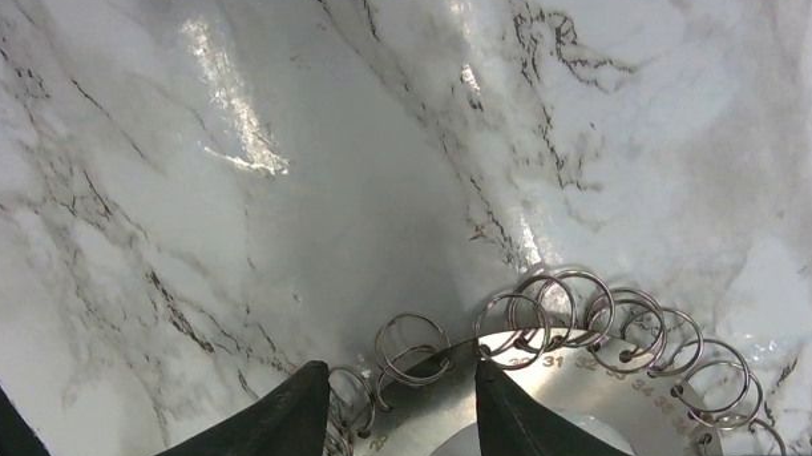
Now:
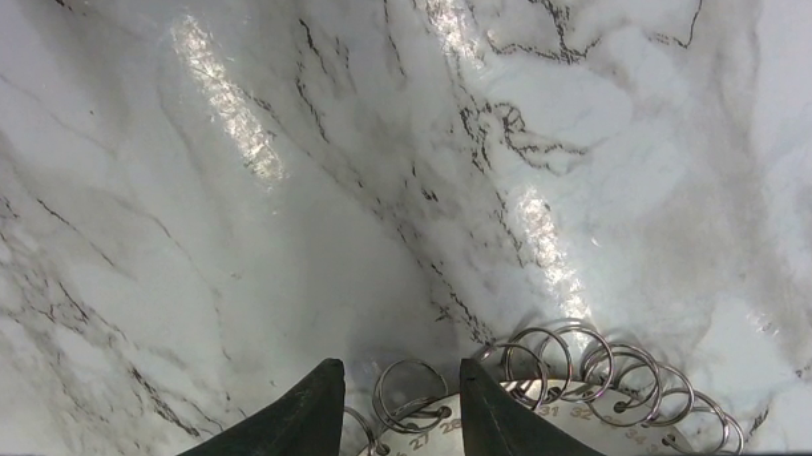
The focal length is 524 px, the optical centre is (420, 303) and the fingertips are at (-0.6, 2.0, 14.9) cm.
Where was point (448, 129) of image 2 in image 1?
[500, 36]
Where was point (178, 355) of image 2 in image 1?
[201, 261]
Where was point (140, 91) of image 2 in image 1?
out of view
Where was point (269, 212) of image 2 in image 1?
[310, 111]
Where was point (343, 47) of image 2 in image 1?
out of view
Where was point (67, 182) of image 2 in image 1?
[105, 64]
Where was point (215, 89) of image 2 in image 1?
out of view
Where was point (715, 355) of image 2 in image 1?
[748, 296]
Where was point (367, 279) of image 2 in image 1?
[404, 190]
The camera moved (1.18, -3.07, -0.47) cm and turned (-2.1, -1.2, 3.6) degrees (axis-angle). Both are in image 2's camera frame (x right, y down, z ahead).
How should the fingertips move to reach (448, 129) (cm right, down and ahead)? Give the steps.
Same point in image 1: (500, 36)
Lens distortion: small
Without the rotation = (500, 36) rotated by (2.1, 1.2, -3.6) degrees = (495, 5)
Parallax in y = 5 − 129 = -124 px
Pixels from centre = 5 − 303 = -298 px
Depth = (focal length × move down − pixels from centre × move ahead) / parallax = (524 × (-3.07) − (-298) × (-0.47)) / (-124) = (-1608.68 − 140.06) / (-124) = -1748.74 / (-124) = 14.1 cm
Right of the camera = (x − centre x) × depth / focal length = (448 − 420) × 14.1 / 524 = 0.8 cm
Down from the camera = (y − centre y) × depth / focal length = (129 − 303) × 14.1 / 524 = -4.7 cm
From the fingertips = (right, down, depth) − fingertips = (0.8, -4.7, 14.1) − (-0.6, 2.0, 14.9) = (1.4, -6.7, -0.8) cm
Between the fingers? no
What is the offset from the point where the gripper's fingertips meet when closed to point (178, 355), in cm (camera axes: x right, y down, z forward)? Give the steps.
Same point in image 1: (201, 261)
Lens distortion: small
Without the rotation = (201, 261) rotated by (2.1, 1.2, -3.6) degrees = (210, 256)
Parallax in y = 256 − 355 = -99 px
Pixels from centre = 256 − 303 = -47 px
Depth = (focal length × move down − pixels from centre × move ahead) / parallax = (524 × (-3.07) − (-47) × (-0.47)) / (-99) = (-1608.68 − 22.09) / (-99) = -1630.77 / (-99) = 16.5 cm
Right of the camera = (x − centre x) × depth / focal length = (178 − 420) × 16.5 / 524 = -7.6 cm
Down from the camera = (y − centre y) × depth / focal length = (355 − 303) × 16.5 / 524 = 1.6 cm
From the fingertips = (right, down, depth) − fingertips = (-7.6, 1.6, 16.5) − (-0.6, 2.0, 14.9) = (-7.0, -0.4, 1.6) cm
Between the fingers? no
